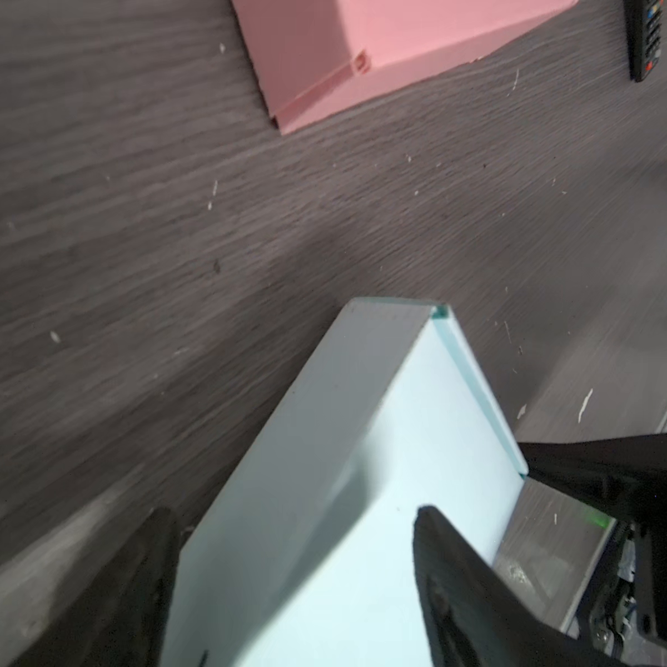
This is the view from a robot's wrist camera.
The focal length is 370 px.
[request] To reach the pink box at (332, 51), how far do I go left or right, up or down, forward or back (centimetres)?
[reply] 1.2 centimetres right / 10.3 centimetres up / 5.7 centimetres forward
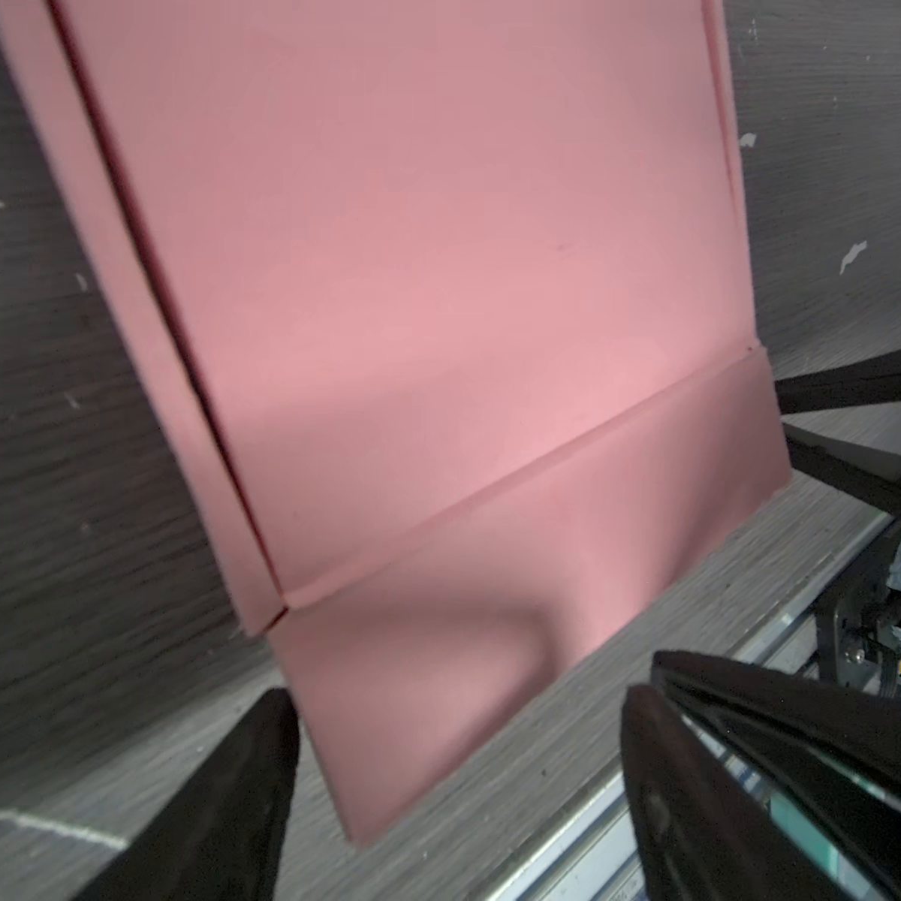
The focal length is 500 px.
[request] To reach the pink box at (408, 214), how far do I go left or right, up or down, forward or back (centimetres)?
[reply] 0.7 centimetres left / 8.1 centimetres up / 2.8 centimetres forward
